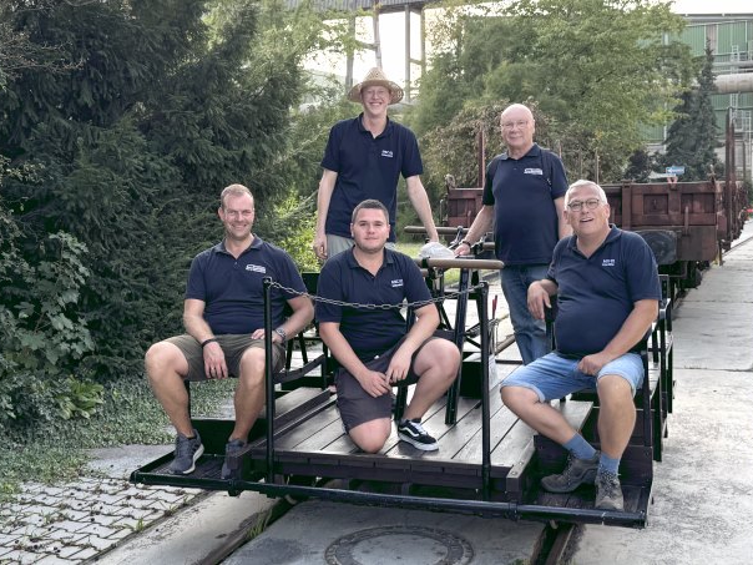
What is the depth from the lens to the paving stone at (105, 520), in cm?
479.7
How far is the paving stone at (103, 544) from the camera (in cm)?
446.9
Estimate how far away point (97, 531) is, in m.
4.637
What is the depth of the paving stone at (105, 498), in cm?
511.3
